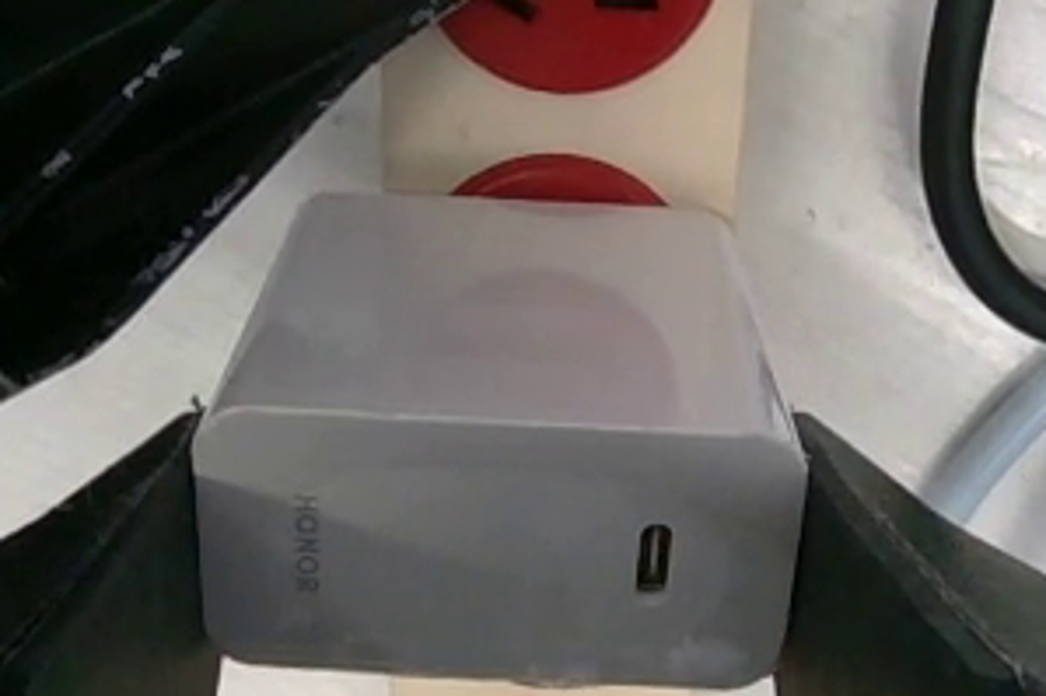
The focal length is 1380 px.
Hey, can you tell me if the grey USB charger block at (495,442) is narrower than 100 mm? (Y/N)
Y
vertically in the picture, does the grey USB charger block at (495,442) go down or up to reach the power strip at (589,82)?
Up
